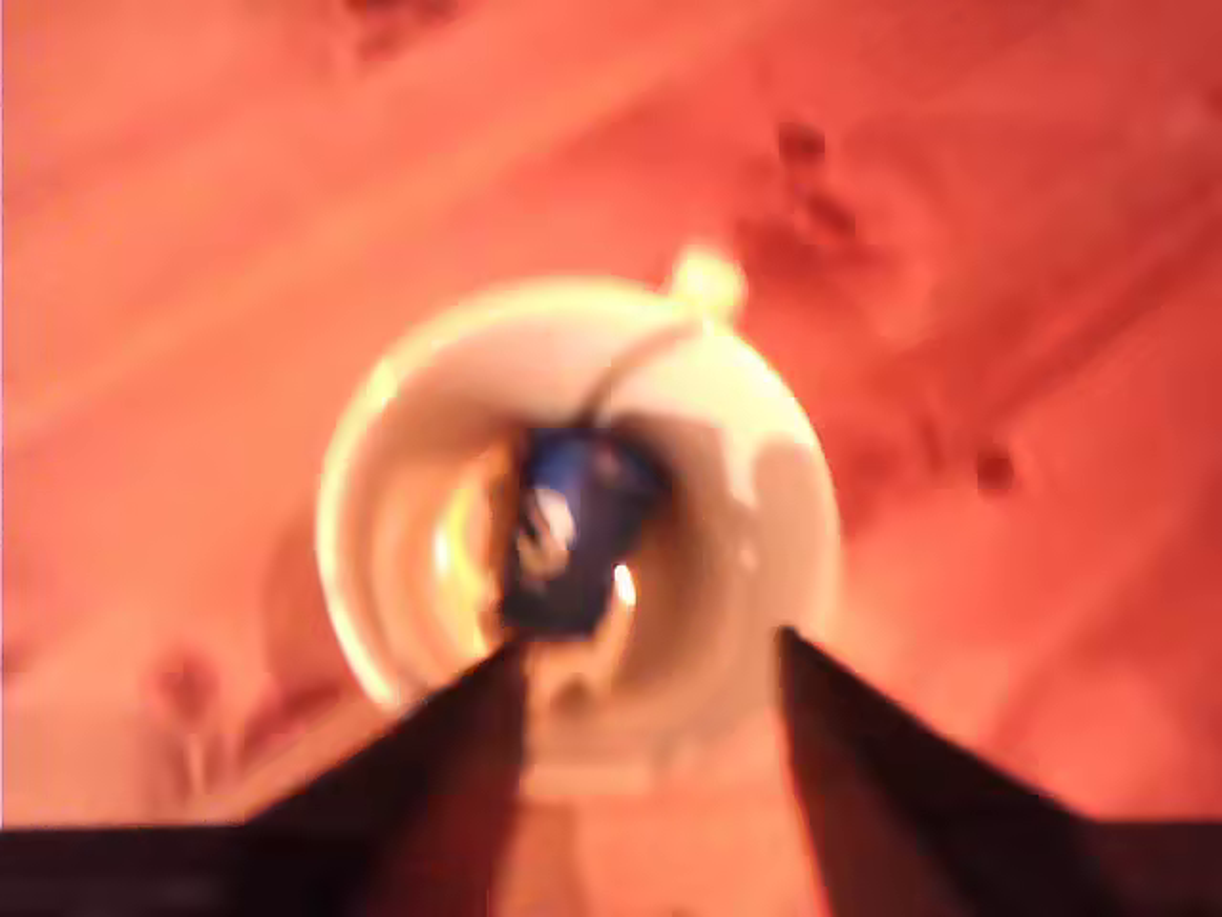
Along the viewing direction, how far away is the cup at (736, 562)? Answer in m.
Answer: 0.165 m
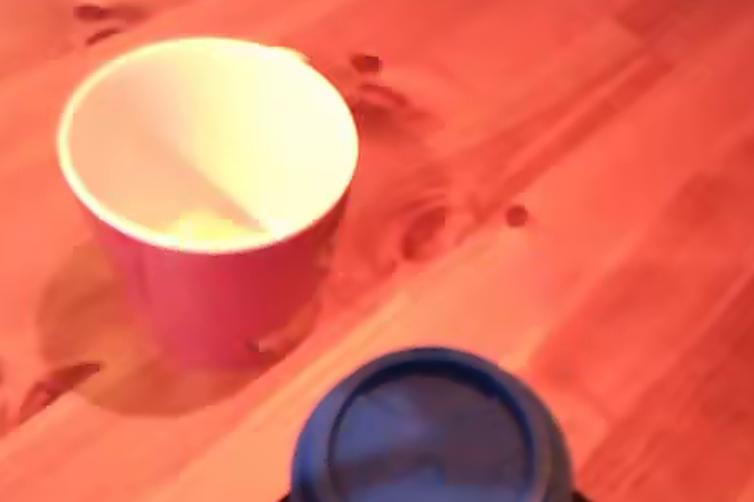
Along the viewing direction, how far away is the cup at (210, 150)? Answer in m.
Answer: 0.257 m
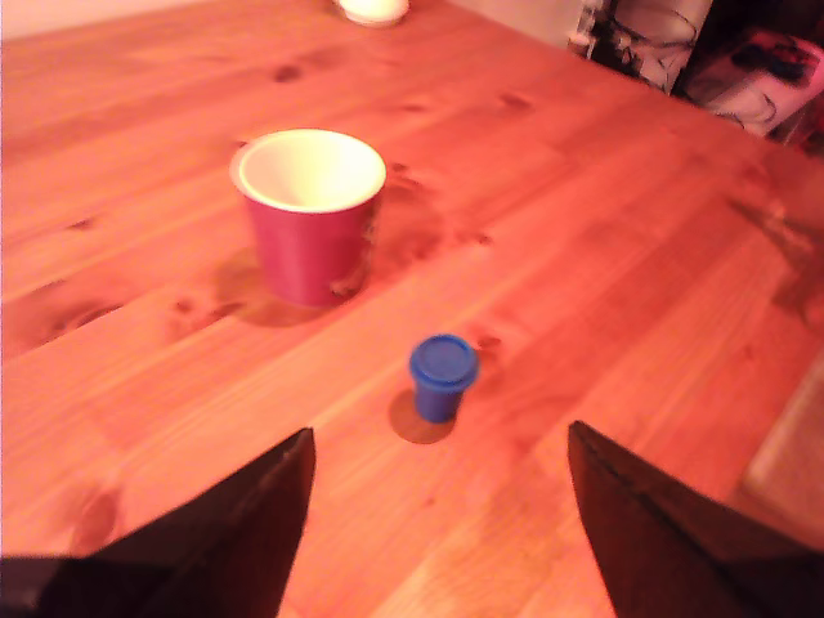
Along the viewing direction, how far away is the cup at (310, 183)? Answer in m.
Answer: 0.371 m
